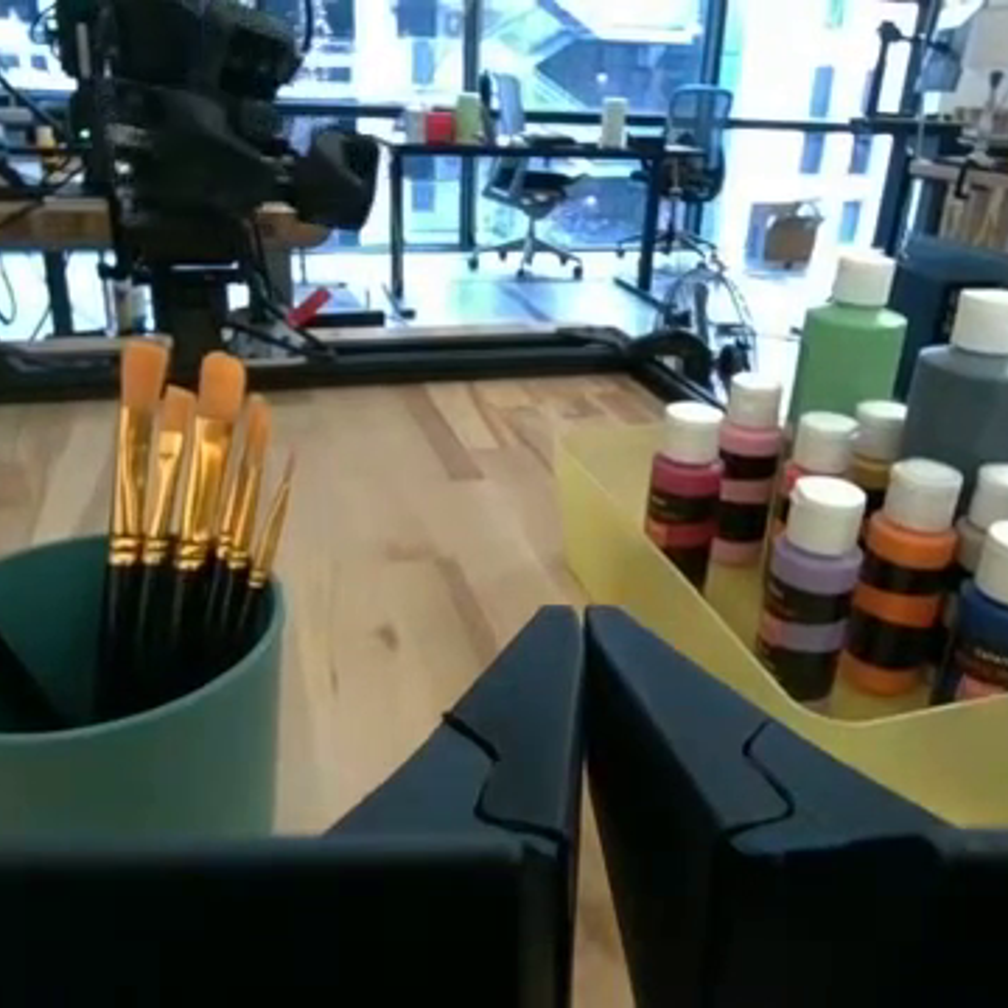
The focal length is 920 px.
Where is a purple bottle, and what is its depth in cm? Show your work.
Pixel: (813, 564)
Edge pixels: (768, 578), (849, 597)
Size in the image = √((849 - 768)² + (597 - 578)²) = 83 px
True size ≈ 3.4 cm
Depth = focal length · true size / size in the image = 920 · 3.4 / 83 = 37.7 cm
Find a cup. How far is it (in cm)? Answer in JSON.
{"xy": [161, 774], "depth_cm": 18.3}
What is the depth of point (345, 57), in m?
4.417
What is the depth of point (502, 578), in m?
0.476
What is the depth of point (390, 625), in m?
0.429
